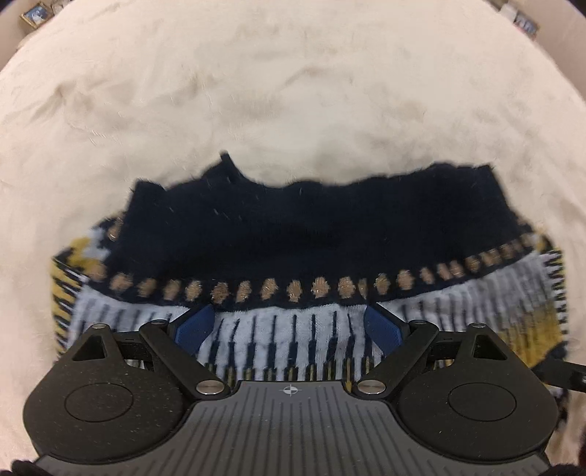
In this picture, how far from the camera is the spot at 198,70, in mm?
Approximately 239 mm.
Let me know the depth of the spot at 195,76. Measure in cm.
Its depth is about 24 cm.
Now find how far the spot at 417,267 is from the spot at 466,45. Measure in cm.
~50 cm
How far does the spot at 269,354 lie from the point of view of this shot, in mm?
Maybe 141 mm.
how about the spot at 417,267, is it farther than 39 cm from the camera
no
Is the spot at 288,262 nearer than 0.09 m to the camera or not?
no
